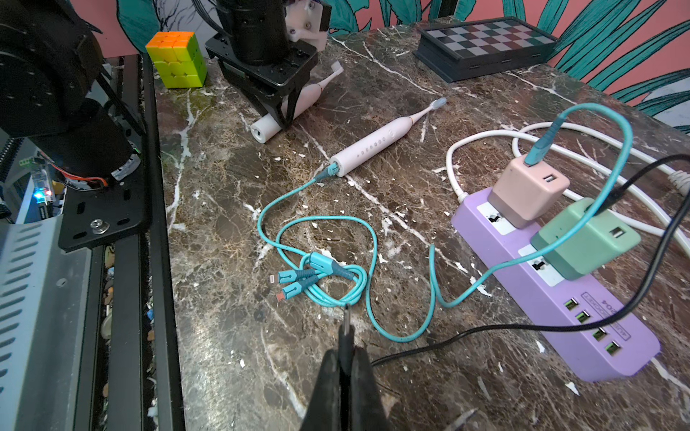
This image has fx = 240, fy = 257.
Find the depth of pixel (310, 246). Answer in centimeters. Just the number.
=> 23.4
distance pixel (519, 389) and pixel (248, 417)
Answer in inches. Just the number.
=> 7.6
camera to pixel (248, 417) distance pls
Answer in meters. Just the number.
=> 0.161
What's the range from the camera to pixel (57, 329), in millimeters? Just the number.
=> 184
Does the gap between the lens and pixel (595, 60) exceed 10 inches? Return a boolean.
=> True
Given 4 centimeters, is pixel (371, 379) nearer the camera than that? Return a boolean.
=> False
